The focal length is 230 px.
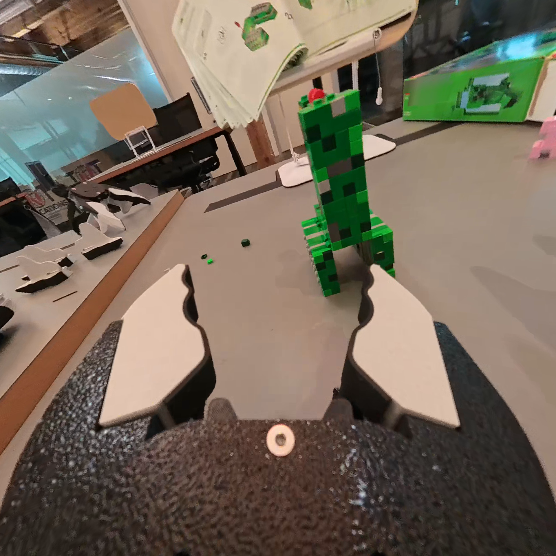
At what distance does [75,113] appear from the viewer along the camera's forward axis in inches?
128.33

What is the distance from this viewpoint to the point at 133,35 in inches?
111.21

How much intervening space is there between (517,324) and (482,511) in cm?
15.8

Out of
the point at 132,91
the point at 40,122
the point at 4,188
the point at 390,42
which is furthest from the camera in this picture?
the point at 40,122

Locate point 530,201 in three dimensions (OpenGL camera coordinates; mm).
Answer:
(243, 73, -225)

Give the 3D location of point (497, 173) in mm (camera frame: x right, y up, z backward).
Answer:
(260, 124, -277)

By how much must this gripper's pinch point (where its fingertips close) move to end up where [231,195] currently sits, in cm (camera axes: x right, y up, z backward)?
(-11.0, 18.8, -41.1)

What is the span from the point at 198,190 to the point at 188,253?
2.341 metres

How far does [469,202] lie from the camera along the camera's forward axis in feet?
0.829

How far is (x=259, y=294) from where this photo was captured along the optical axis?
0.255 m

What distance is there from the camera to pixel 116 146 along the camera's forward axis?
355.0 cm

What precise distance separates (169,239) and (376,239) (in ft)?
1.347

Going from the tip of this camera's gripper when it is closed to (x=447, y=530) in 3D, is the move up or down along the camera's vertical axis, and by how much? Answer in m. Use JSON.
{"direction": "down", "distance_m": 0.051}

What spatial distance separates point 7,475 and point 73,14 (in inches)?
181.68

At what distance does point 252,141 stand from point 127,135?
1120 mm

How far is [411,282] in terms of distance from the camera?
0.200 meters

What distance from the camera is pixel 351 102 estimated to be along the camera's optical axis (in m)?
0.130

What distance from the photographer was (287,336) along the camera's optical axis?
0.201 metres

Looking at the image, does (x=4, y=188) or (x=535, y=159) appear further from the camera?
(x=4, y=188)

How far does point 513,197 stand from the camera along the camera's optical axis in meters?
0.236

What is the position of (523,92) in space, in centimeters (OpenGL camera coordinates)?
(34.5, 26.1, -32.8)

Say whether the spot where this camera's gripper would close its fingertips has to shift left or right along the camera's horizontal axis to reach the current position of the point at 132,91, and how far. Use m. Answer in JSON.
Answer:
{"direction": "left", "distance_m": 0.914}

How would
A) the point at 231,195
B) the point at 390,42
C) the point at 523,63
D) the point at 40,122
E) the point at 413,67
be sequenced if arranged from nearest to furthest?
1. the point at 523,63
2. the point at 390,42
3. the point at 231,195
4. the point at 413,67
5. the point at 40,122

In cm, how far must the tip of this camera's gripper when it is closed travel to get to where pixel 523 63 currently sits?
46.9

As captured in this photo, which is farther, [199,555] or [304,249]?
[304,249]

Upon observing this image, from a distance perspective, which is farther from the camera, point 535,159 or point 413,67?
point 413,67

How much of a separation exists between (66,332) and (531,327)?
436 millimetres
